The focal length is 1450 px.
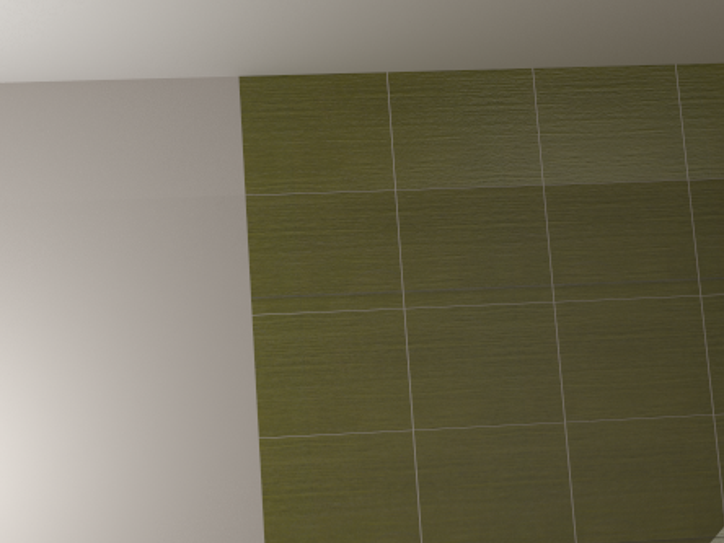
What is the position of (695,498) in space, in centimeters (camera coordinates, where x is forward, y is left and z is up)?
(494, -113, -77)

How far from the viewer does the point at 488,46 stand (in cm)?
490

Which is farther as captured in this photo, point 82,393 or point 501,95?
point 501,95

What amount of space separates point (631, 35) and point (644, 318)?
0.97m

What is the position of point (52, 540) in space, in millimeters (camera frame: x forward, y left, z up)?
(4619, 1000, -871)

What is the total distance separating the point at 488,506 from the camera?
483 cm

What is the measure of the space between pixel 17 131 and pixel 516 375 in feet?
6.18

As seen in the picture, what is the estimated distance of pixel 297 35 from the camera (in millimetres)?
4661

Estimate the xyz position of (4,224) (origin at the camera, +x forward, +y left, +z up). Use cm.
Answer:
(480, 120, 16)

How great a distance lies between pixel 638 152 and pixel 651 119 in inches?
5.2

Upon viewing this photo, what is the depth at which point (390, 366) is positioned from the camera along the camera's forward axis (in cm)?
488

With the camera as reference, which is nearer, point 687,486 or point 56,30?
point 56,30

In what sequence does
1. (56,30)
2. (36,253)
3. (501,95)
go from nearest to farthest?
(56,30) → (36,253) → (501,95)

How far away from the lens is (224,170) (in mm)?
4938

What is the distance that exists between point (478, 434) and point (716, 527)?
87 cm

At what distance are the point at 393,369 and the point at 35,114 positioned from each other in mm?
1493

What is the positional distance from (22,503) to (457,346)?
1.54 metres

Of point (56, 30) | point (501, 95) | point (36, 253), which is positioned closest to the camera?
point (56, 30)

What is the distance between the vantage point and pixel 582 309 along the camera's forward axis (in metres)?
5.01

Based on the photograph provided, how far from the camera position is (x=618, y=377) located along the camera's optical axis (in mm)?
4981

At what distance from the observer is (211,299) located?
15.9ft

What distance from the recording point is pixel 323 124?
16.5 feet

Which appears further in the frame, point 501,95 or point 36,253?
point 501,95
